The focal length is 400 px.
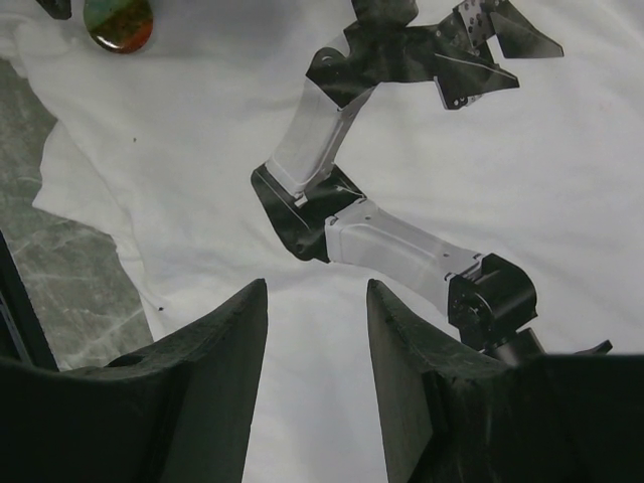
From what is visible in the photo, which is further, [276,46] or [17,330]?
[17,330]

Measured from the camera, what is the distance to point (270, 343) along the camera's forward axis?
0.907 feet

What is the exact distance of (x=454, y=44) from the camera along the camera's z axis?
250 millimetres

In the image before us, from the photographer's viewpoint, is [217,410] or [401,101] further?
[401,101]

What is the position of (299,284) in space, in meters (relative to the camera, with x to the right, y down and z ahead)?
(-0.021, 0.031, 0.271)

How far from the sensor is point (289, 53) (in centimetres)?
25.7

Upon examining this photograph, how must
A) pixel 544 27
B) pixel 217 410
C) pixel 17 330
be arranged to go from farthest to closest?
pixel 17 330 > pixel 544 27 > pixel 217 410

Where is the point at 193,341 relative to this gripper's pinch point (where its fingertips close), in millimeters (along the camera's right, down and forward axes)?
(-25, 4, -62)

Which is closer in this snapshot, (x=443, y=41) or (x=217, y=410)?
(x=217, y=410)

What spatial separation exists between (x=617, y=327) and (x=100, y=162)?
363 millimetres

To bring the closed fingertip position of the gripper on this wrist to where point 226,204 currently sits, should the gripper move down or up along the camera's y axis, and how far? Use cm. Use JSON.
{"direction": "up", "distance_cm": 4.2}

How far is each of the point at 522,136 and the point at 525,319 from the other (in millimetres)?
119

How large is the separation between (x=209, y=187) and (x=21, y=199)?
0.481 ft

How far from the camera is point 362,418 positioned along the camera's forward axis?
10.80 inches

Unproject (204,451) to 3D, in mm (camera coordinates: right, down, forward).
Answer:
(-25, 42, 78)

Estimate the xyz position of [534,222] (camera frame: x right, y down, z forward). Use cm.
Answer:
(13.2, -1.1, 25.4)

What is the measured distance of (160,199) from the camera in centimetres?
27.0

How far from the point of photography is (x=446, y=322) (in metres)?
0.26

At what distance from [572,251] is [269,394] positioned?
0.23m

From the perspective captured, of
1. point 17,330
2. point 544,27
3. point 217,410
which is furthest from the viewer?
point 17,330

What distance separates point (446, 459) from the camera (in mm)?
58

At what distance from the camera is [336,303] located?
27.0 centimetres

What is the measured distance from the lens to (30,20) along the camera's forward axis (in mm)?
266

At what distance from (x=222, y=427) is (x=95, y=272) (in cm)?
24.5

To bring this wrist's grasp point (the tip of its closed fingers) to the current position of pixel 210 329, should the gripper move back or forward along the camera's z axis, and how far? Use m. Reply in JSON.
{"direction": "back", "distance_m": 0.054}

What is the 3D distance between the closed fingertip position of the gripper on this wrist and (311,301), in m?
0.12

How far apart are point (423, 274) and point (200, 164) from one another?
6.55 inches
